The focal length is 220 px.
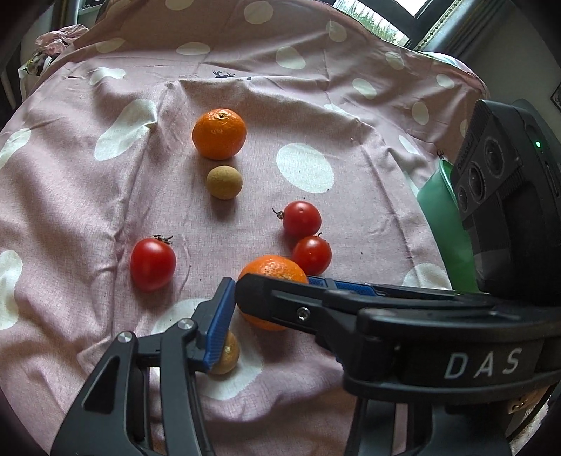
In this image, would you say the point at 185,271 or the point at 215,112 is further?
the point at 215,112

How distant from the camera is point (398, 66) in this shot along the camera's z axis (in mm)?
418

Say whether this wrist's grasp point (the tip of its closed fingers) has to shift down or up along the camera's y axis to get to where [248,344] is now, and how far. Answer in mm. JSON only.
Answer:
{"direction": "down", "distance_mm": 36}

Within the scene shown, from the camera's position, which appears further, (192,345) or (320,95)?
(320,95)

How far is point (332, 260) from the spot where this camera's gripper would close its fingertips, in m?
0.06

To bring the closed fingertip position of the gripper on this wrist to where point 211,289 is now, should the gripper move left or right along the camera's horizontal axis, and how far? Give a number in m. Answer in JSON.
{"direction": "left", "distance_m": 0.044}

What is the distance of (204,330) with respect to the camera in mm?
72

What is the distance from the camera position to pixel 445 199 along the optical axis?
0.607 feet

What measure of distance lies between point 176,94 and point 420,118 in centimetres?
60.8

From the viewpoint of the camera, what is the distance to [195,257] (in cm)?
13.3

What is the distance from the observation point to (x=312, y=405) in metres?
0.09

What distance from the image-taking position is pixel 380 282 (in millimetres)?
176

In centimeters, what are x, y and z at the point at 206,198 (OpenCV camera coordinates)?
(-5.8, -2.4, 15.8)

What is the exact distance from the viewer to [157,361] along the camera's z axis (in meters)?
0.06

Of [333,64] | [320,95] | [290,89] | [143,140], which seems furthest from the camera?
[333,64]

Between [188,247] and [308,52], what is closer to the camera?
[188,247]

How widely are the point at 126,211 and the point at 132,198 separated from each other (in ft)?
0.04

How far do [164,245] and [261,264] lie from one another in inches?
2.24

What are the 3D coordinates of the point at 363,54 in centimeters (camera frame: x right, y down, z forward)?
(21.8, -46.9, 40.1)

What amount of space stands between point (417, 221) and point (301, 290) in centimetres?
19.1

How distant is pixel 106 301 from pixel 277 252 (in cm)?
11.9

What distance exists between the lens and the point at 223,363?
0.291 ft

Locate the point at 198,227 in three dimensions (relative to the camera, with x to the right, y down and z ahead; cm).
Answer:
(-5.8, -0.1, 14.4)

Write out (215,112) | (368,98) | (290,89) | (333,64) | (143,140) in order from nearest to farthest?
(143,140)
(215,112)
(290,89)
(333,64)
(368,98)

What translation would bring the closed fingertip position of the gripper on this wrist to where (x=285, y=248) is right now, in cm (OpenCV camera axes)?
(0.3, -2.0, 3.2)

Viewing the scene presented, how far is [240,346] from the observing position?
0.375 feet

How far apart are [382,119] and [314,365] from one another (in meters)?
0.49
